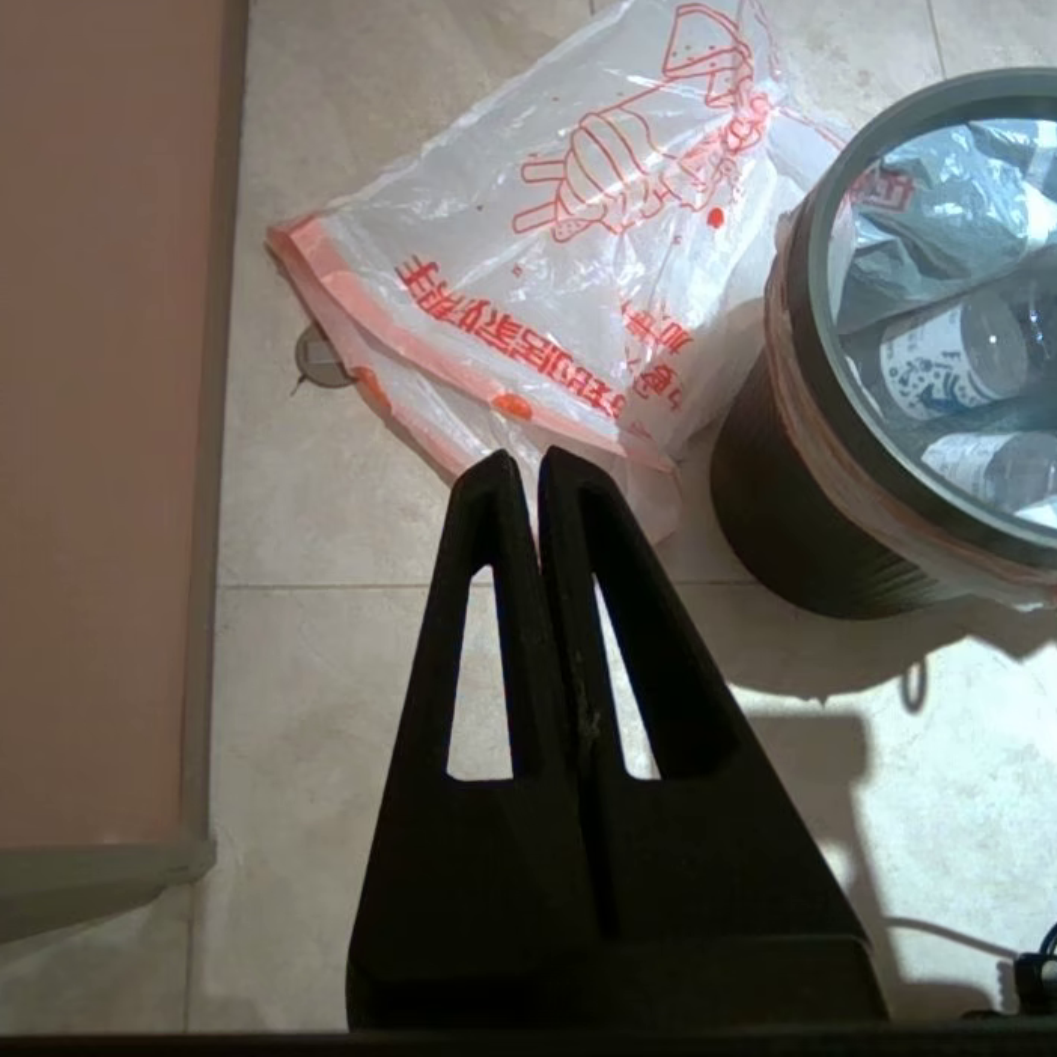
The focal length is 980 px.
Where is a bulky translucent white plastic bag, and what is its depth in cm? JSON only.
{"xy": [532, 276], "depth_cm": 73.0}
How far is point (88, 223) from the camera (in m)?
0.46
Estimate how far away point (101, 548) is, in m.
0.46
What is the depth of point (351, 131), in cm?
81.6
